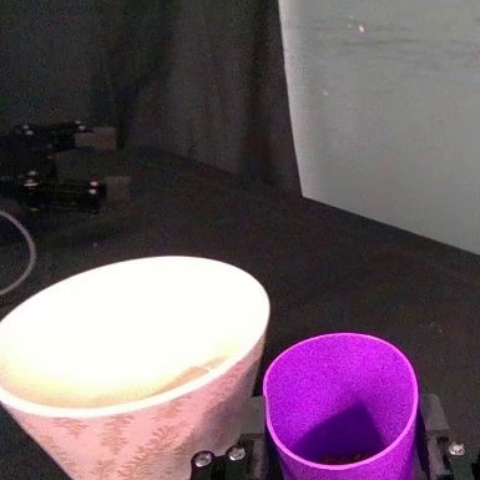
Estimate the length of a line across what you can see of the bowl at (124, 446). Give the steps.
Physical size ≈ 12.8 cm
Opposite edges: (45, 452), (234, 268)
Size in the image = √((234 − 45)² + (452 − 268)²) = 264 px
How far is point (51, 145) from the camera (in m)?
0.401
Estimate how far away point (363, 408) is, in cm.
17.7
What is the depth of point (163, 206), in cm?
60.4
